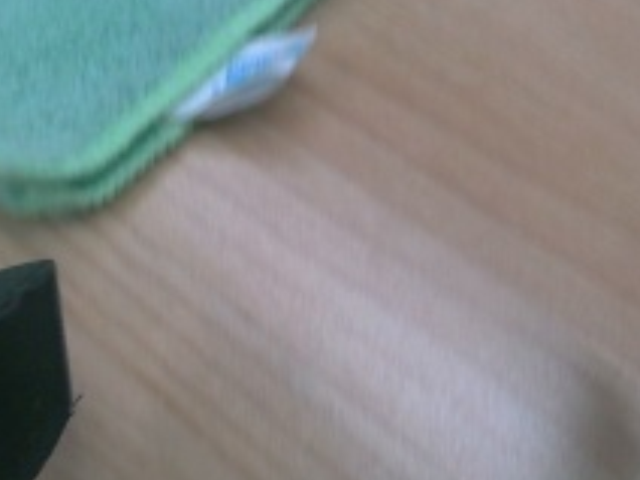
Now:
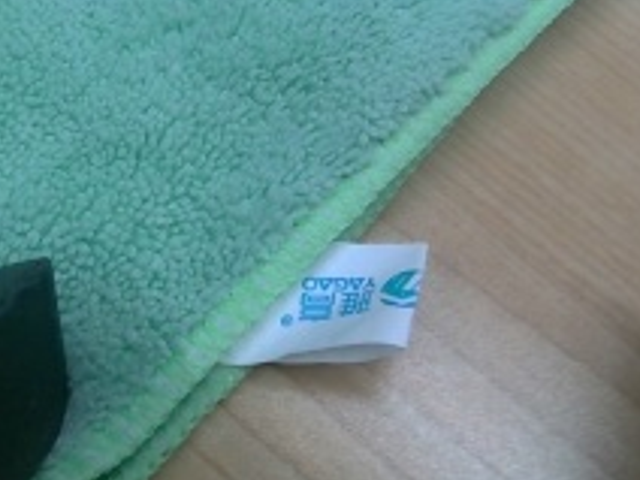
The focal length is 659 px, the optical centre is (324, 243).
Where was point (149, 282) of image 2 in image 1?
[116, 66]
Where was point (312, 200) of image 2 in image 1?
[234, 7]
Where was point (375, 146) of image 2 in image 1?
out of view
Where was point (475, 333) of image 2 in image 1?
[361, 107]
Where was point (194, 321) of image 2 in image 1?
[149, 90]
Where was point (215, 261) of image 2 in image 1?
[165, 48]
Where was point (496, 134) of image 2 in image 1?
out of view
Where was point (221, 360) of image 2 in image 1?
[169, 117]
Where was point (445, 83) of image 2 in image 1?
out of view
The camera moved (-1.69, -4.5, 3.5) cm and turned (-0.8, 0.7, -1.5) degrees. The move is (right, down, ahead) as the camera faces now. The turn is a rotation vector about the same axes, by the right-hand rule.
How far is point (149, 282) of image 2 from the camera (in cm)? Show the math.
Match in image 1: (116, 66)
Lens distortion: small
With the camera's turn undone = (116, 66) rotated by (0.8, -0.7, 1.5) degrees = (111, 50)
Parallax in y = 50 - 282 = -232 px
Pixels from centre = 50 - 243 = -193 px
Depth = (focal length * move down - pixels from centre * move ahead) / parallax = (659 * (-4.5) - (-193) * 3.5) / (-232) = (-2965.5 - (-675.5)) / (-232) = -2290 / (-232) = 9.9 cm
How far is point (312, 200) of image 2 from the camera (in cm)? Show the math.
Match in image 1: (234, 7)
Lens distortion: small
With the camera's turn undone = (234, 7) rotated by (0.8, -0.7, 1.5) degrees = (232, -6)
Parallax in y = -6 - 200 = -206 px
Pixels from centre = -6 - 243 = -249 px
Depth = (focal length * move down - pixels from centre * move ahead) / parallax = (659 * (-4.5) - (-249) * 3.5) / (-206) = (-2965.5 - (-871.5)) / (-206) = -2094 / (-206) = 10.2 cm
